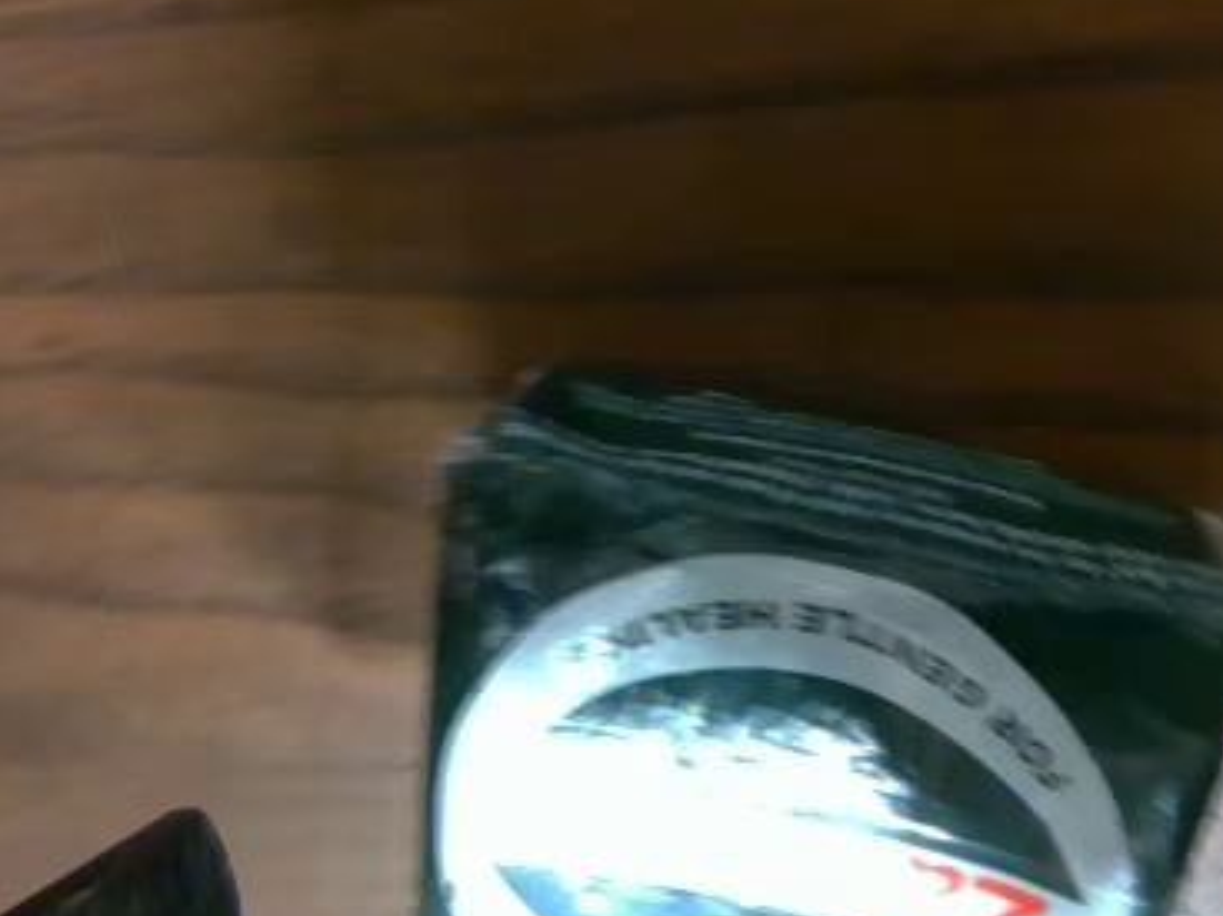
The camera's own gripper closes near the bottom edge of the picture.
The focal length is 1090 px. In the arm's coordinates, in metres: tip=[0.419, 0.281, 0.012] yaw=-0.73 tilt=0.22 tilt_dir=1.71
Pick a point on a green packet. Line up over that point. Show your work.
Green packet: at (854, 674)
Going straight down, the gripper lands at: (727, 885)
Error right in the picture ≈ 0.010 m
Error up in the picture ≈ 0.021 m
Picture right, in the arm's axes = (cos(yaw), sin(yaw)) = (cos(-0.73), sin(-0.73)) = (0.745, -0.667)
Picture up, in the arm's axes = (-sin(yaw), cos(yaw)) = (0.667, 0.745)
Move = error right × picture right + error up × picture up = 0.010 × (0.745, -0.667) + 0.021 × (0.667, 0.745) = (0.021, 0.009) m
Target = tip + move = (0.419, 0.281) + (0.021, 0.009) = (0.440, 0.290) m
Distance to move = √(0.021² + 0.009²) = 0.023 m
Lined up to begin with (within 0.02 m)? 0.023 ≥ 0.02, so no
